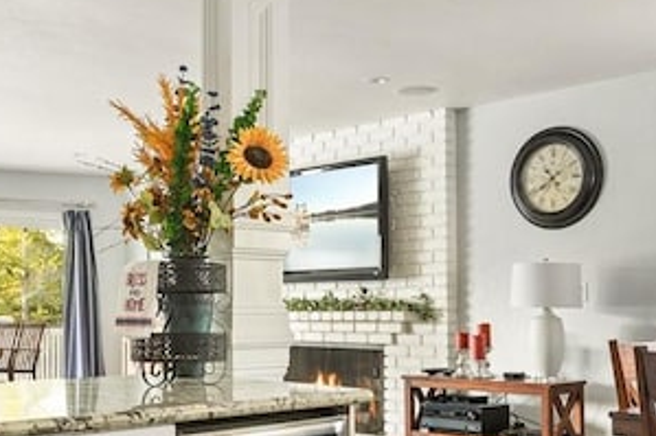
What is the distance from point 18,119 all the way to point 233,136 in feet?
13.9

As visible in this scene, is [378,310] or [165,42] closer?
[165,42]

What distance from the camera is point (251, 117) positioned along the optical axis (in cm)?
267

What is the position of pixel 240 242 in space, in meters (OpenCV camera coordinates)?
(-0.27, 0.08, 2.88)

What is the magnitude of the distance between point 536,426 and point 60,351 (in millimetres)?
5416

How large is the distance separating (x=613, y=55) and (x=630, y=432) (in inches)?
95.4

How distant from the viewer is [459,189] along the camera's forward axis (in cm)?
630

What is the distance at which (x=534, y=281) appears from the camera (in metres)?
5.21

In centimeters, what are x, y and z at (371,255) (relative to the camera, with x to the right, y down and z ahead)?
(30, 27, 659)

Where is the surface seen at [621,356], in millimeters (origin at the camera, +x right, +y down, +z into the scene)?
(1350, 644, 4396)

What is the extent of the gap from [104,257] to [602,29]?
632 centimetres

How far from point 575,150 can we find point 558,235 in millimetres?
516

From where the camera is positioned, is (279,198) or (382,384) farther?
(382,384)

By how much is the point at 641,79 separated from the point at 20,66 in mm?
3451

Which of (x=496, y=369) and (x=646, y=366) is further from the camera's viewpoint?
(x=496, y=369)

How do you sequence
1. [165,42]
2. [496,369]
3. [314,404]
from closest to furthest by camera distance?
[314,404] → [165,42] → [496,369]

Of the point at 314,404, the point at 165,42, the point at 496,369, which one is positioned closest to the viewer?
the point at 314,404

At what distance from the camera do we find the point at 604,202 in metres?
5.57

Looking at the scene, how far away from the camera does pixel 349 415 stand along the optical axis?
250 centimetres

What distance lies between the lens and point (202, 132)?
8.78 ft

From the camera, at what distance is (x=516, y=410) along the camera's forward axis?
226 inches

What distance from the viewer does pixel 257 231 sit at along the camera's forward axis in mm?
2922

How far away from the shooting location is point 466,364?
575cm
